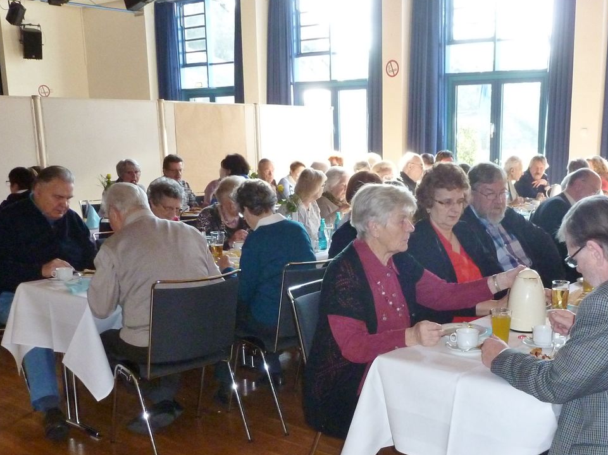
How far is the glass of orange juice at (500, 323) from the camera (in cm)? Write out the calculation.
Opposite edges: (505, 308), (506, 343)
Real size ≈ 12.0 cm
Size in the image = √((506 − 505)² + (343 − 308)²) = 35 px
Focal length ≈ 730 px
Depth = focal length × real size ÷ size in the image = 730 × 12.0 ÷ 35 = 250.3 cm
